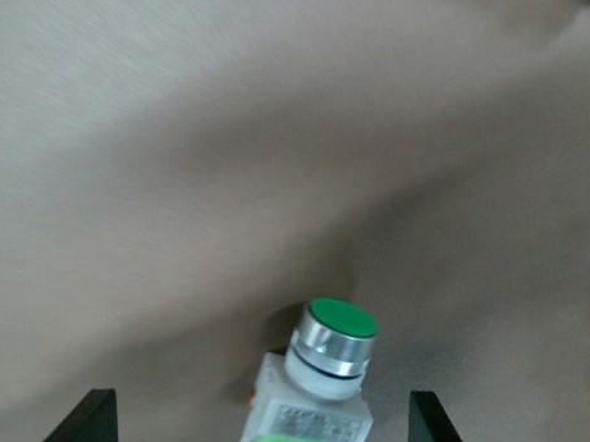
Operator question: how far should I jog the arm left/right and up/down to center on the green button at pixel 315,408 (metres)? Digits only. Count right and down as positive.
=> +0.017, +0.001
